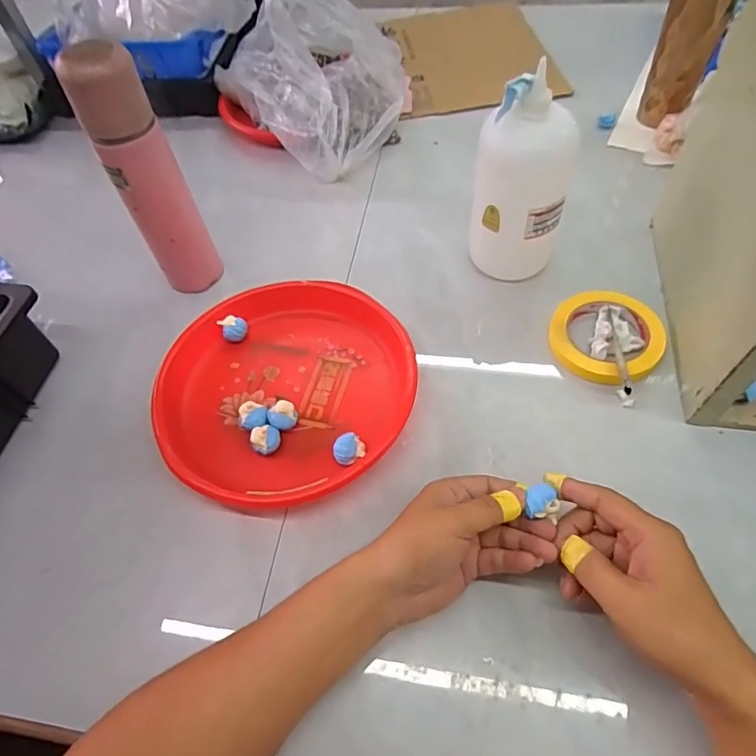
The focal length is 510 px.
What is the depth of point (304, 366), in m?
0.499
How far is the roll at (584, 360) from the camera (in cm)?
51.9
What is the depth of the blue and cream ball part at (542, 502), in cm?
38.2
